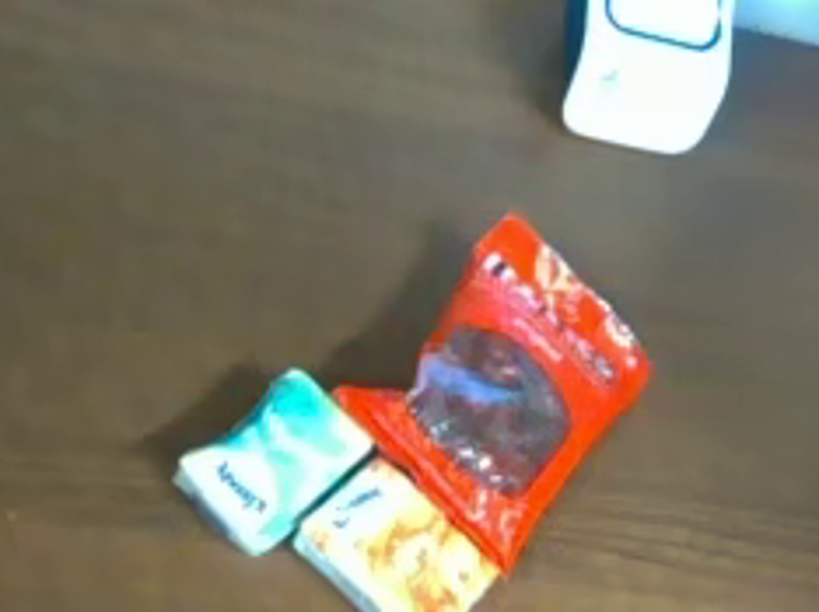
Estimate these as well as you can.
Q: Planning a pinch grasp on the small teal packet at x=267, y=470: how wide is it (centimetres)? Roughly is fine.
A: 5 cm
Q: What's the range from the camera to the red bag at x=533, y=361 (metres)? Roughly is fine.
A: 0.55 m
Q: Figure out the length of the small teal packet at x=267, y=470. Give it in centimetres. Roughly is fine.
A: 7 cm
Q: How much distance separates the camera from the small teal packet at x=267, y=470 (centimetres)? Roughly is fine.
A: 49 cm
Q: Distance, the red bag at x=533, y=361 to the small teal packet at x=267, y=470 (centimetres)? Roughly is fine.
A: 14 cm
